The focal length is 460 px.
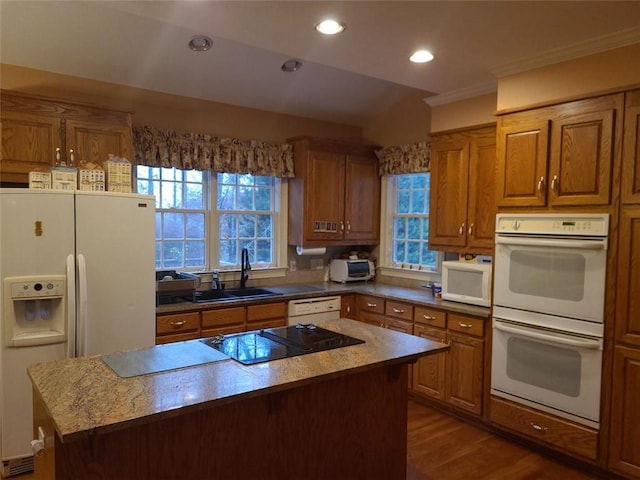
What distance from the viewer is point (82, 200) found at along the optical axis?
2664mm

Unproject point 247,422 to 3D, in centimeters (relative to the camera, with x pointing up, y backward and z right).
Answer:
(-75, -188, -30)

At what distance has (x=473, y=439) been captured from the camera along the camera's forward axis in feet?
10.5

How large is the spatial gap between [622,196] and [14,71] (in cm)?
396

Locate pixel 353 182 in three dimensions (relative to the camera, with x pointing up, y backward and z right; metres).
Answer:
(0.58, -4.63, 0.34)

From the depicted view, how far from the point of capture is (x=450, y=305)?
3.54m

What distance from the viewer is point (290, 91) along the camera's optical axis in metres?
4.21

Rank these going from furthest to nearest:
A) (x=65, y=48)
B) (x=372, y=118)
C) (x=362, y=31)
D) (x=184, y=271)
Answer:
(x=372, y=118), (x=184, y=271), (x=65, y=48), (x=362, y=31)

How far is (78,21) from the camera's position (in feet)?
9.64

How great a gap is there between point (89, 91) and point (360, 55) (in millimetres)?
2091

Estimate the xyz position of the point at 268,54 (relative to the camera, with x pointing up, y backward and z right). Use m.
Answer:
(1.47, -3.64, -0.41)

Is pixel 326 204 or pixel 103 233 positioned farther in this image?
pixel 326 204

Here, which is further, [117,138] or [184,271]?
[184,271]

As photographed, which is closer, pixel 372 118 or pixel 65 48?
pixel 65 48

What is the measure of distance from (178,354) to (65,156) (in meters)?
1.85

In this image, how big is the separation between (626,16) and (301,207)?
9.20 ft

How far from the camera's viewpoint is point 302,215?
436 cm

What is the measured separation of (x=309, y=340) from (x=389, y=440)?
664 millimetres

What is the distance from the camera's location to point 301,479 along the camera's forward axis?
2.05 metres

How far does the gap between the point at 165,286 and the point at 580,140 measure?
9.64 feet

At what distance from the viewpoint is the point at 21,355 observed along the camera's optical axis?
2568mm

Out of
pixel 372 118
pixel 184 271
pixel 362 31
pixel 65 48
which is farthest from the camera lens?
pixel 372 118

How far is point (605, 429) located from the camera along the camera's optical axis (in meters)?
2.65
